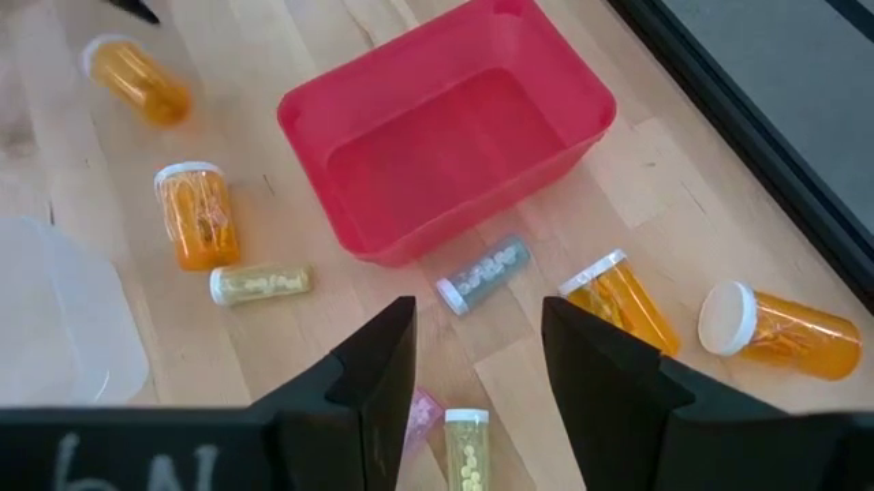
1. For a robot that picked up the orange bottle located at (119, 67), which way would it carry it to reach the white cap located at (727, 318), left or right in the frame?
right
2. Where is the orange bottle vertically in the frame compared to the white cap located at (727, 318), up or down?
up
3. Would moving the gripper ahead by 200 millimeters leave its fingertips short of the orange bottle?
yes
